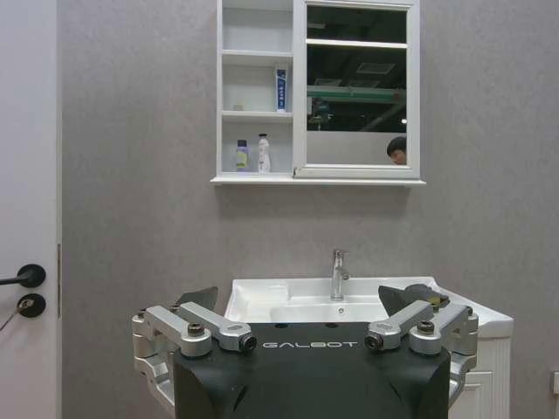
Operator: How far off is the white washbasin at [261, 300] from whoever took this picture? Tell me briefly.
Robot: I'd say 1.26 metres.
Operator: What is the distance between the blue-and-white tube at [280, 90] and the cabinet at [256, 88], measured point to point? Tell me briefly.
Robot: Looks like 0.10 metres.
Operator: What's the camera's distance to the cabinet at [256, 88]? Tell me briefly.
Robot: Roughly 1.33 metres.
Operator: In this picture, how far from the camera is the surface at [265, 275]? Tell me briefly.
Robot: 1.35 metres, roughly.
Operator: Depth reading at the blue-and-white tube at [280, 90]? Tell me briefly.
Robot: The camera is 1.30 metres from the blue-and-white tube at [280, 90].
Operator: Tell me if the surface at [413, 52] is beyond 0.95 metres from the camera. (yes/no)
Robot: Yes.
Operator: What distance is there between the white washbasin at [261, 300] and the surface at [529, 331]? Tell me briefly.
Robot: My estimate is 1.15 metres.
Operator: Please tell me the depth of the surface at [221, 258] as seen from the camera. Tell me briefly.
Robot: The surface at [221, 258] sits about 1.33 metres away.
